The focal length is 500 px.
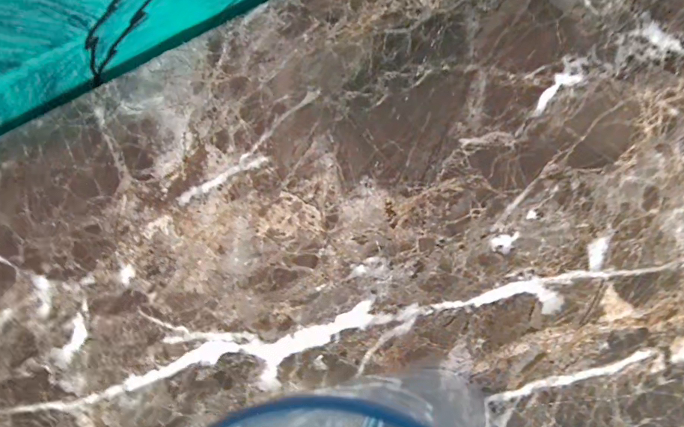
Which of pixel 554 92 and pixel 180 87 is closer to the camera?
pixel 554 92

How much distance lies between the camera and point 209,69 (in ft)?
0.911

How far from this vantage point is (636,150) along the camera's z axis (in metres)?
0.206

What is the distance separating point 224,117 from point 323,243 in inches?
2.94

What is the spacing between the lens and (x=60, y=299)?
0.285 metres

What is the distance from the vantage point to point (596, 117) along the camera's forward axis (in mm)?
214

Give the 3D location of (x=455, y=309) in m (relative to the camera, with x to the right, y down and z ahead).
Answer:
(0.051, 0.041, 0.222)

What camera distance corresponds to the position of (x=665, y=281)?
0.193m

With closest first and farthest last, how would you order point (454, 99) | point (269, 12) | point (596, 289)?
point (596, 289), point (454, 99), point (269, 12)

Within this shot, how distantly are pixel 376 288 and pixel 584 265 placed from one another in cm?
9.5

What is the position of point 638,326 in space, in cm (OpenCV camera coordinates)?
(12.8, 4.5, 19.4)

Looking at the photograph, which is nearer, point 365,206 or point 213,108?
point 365,206

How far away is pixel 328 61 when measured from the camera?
0.259 meters

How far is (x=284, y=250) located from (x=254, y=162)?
0.042 m

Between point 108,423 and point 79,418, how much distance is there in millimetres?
15

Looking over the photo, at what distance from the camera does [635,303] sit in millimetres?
196

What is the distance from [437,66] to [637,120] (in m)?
0.094

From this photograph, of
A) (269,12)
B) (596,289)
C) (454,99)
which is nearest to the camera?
(596,289)

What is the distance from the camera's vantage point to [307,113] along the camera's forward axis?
258mm

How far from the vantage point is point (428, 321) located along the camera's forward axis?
0.225 meters

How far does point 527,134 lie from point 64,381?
247mm

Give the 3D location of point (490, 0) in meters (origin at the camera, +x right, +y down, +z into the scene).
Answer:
(0.070, -0.091, 0.238)
